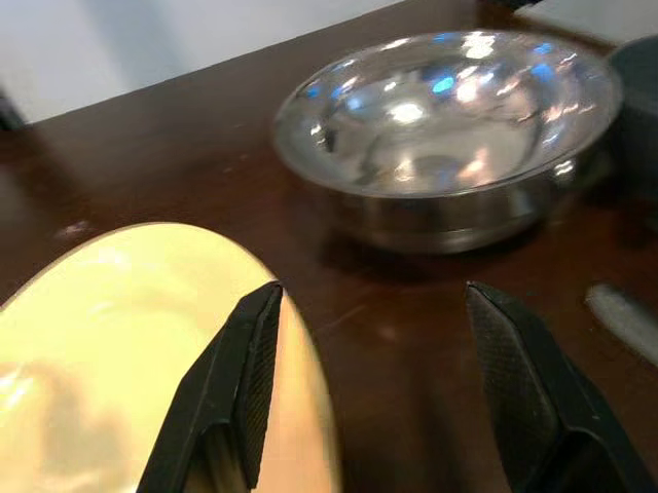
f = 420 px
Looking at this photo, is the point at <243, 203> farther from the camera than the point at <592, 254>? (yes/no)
Yes
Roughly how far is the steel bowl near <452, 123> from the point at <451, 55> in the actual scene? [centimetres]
4.4
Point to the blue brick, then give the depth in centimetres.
No blue brick in this image
